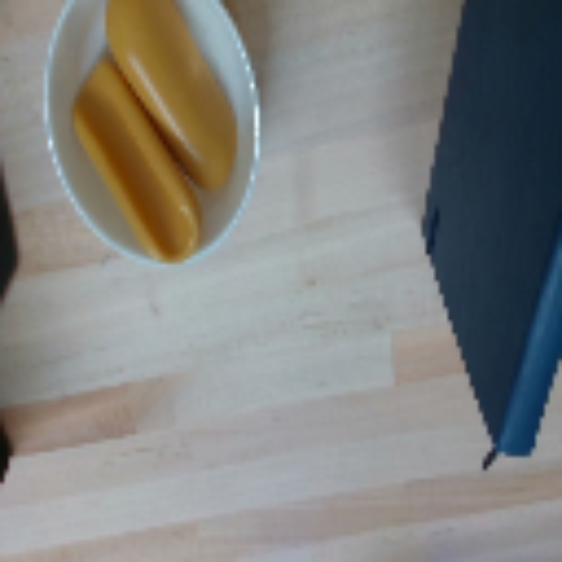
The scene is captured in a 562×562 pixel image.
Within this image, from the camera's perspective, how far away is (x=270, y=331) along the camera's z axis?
0.383 meters

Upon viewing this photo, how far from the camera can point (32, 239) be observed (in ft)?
1.146

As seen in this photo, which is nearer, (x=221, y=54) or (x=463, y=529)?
(x=221, y=54)

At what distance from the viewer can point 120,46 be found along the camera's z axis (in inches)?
11.18

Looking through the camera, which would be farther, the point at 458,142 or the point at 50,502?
the point at 50,502

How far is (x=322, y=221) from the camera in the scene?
35.5cm

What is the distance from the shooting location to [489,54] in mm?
265

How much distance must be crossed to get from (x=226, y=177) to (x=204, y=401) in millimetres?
145

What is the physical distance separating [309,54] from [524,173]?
0.460 ft

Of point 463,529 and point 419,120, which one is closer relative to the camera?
point 419,120

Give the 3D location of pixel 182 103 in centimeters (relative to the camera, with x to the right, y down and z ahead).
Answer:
(-5.4, -7.2, 29.6)

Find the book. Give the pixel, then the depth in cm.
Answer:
[502, 221], 24.0 cm

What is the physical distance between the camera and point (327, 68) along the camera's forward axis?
0.318 meters

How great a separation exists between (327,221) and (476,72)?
4.51 inches

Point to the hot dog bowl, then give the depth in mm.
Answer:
[151, 120], 301 mm

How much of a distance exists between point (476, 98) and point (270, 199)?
0.431ft

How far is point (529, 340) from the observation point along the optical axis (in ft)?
0.698

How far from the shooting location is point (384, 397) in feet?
1.334

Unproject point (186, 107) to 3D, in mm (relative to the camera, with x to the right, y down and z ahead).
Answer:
(-52, -70, 297)
